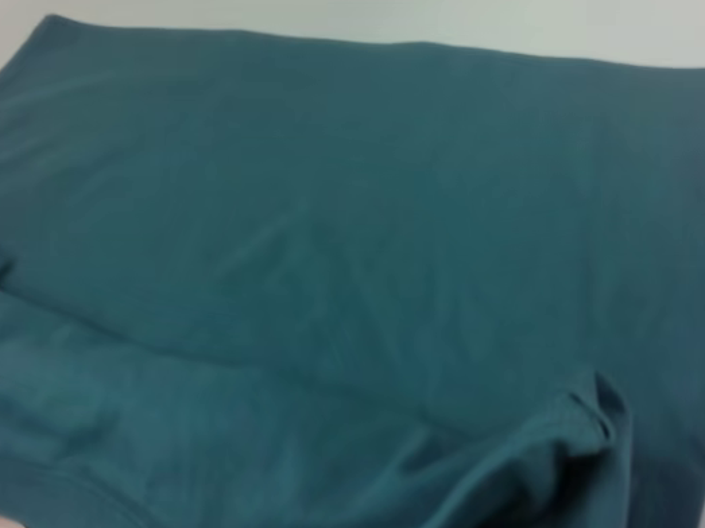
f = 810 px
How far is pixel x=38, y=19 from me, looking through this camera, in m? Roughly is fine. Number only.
0.70
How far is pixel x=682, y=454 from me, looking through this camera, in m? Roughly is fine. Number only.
0.31
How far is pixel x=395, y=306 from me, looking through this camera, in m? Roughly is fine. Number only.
0.39
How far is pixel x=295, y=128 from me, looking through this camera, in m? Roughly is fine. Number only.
0.51
